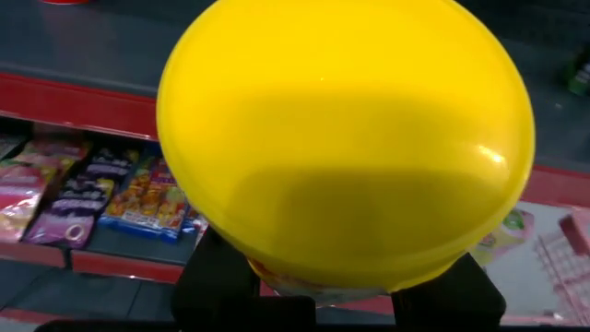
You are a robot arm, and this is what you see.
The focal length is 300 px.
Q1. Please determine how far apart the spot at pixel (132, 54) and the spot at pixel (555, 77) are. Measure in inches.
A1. around 21.7 inches

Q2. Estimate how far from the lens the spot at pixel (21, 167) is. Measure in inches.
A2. around 25.5 inches

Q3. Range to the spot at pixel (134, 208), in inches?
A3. around 24.6 inches

